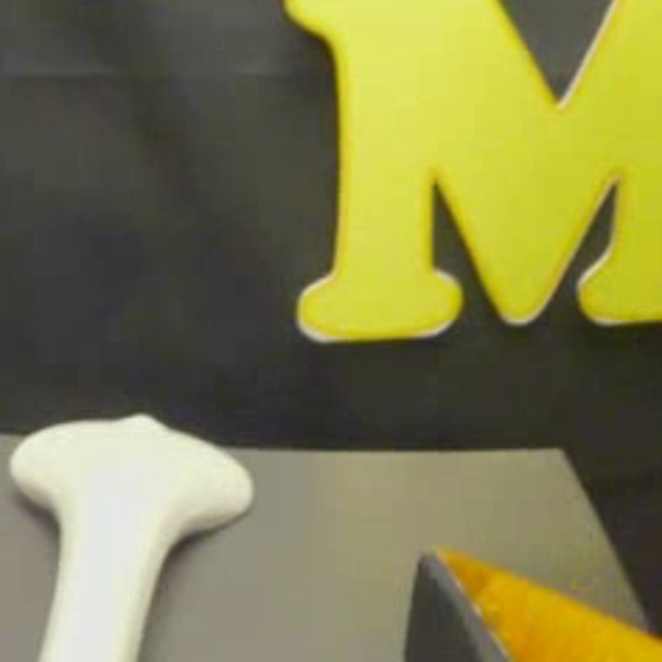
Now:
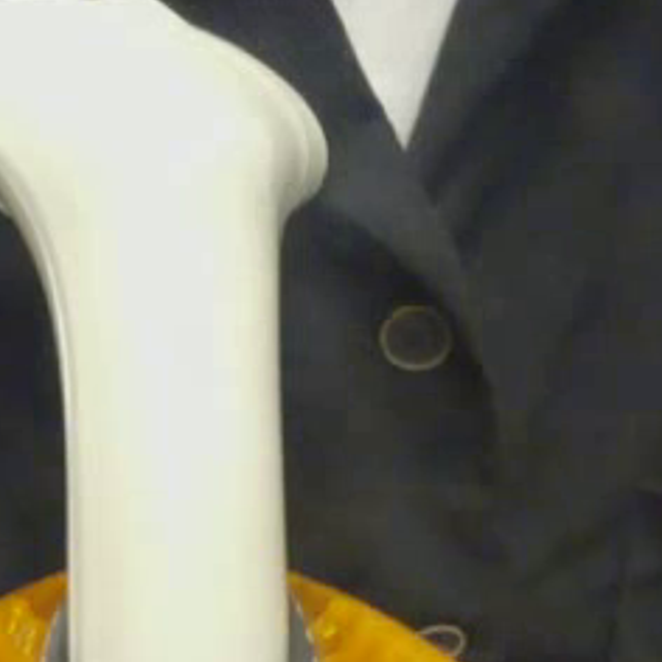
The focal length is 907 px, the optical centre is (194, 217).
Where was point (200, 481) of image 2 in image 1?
moved
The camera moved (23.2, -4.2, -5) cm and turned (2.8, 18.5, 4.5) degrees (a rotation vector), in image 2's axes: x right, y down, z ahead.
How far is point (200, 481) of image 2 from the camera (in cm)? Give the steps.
Same point in image 1: it moved, so can't triangulate
Depth ~ 11.3 cm
